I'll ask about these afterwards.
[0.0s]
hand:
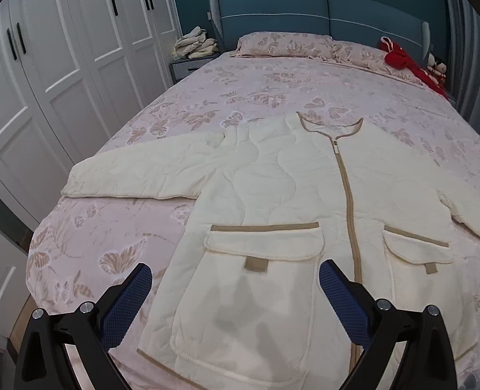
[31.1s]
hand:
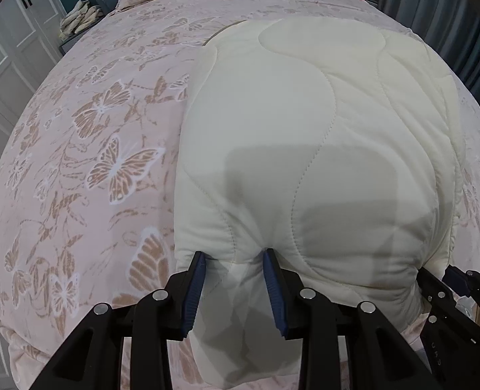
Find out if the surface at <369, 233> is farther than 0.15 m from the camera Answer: No.
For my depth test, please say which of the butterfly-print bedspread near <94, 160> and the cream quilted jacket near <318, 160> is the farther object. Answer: butterfly-print bedspread
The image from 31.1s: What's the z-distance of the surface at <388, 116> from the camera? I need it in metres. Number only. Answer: 0.092
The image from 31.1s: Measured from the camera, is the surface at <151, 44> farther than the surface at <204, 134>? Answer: Yes.
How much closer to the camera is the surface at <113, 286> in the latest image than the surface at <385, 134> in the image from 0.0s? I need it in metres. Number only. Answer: 0.246
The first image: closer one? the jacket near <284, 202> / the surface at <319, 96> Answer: jacket near <284, 202>
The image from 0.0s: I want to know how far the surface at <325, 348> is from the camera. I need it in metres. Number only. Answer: 0.164
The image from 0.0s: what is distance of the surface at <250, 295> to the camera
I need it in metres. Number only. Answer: 0.216
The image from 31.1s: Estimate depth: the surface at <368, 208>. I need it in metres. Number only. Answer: 0.094
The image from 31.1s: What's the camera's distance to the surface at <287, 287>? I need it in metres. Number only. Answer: 0.083
